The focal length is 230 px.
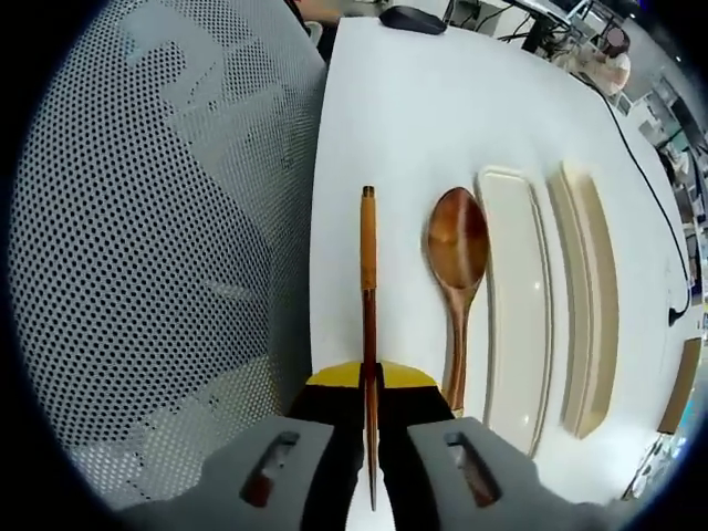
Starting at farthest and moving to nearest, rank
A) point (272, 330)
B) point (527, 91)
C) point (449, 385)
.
point (527, 91) > point (272, 330) > point (449, 385)

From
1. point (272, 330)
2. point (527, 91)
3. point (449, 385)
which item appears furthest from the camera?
point (527, 91)

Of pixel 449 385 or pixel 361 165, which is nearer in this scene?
pixel 449 385

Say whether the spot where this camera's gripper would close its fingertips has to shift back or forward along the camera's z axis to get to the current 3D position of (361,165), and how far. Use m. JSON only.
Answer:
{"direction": "forward", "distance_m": 0.025}

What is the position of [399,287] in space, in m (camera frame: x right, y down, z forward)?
(0.021, 0.015, 0.135)

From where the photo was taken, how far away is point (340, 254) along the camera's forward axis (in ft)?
0.46

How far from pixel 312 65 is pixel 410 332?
0.827ft

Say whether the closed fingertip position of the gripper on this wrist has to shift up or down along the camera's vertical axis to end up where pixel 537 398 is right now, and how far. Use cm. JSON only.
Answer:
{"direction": "down", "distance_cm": 4.8}

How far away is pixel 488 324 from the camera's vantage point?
12.9 cm

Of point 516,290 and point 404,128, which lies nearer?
point 516,290

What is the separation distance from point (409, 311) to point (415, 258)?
3.2cm

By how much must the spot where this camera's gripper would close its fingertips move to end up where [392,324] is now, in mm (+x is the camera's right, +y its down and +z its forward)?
(5, -19, 2)

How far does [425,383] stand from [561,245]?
158 mm

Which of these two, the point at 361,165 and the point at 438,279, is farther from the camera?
the point at 361,165

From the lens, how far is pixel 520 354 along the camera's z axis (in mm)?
124

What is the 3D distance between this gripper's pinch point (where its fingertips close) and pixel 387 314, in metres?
0.03

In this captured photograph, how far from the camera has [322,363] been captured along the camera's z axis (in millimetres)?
125

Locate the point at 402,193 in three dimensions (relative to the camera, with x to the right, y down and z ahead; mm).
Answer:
(25, -44, 148)

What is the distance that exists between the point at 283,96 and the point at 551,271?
0.25 metres

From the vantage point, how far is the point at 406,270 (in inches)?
5.38

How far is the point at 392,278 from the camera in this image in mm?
136

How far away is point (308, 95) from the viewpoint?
17.1cm

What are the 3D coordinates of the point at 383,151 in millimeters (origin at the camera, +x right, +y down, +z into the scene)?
(14, -79, 155)

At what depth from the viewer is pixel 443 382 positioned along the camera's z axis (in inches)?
4.78

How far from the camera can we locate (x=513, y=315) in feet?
0.42

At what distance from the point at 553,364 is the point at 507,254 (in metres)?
0.10

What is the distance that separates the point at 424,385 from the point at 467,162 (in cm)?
15.4
